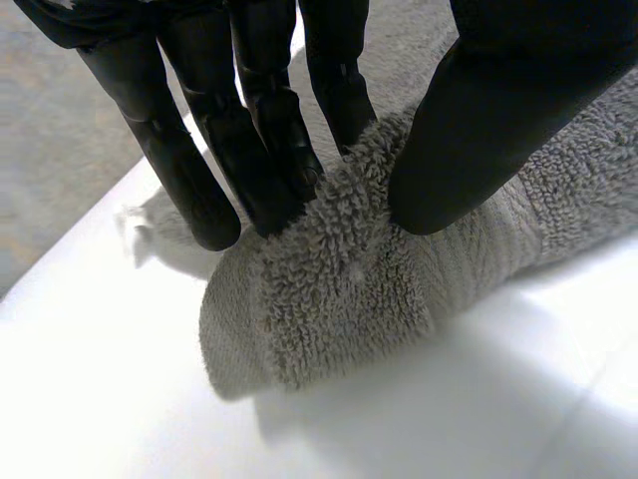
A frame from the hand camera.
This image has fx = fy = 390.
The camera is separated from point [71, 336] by 30.2 centimeters.
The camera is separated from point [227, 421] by 18.9 centimeters.
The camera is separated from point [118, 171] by 51.3 centimeters.
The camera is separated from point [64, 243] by 47.2 centimeters.
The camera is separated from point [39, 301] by 39.5 centimeters.
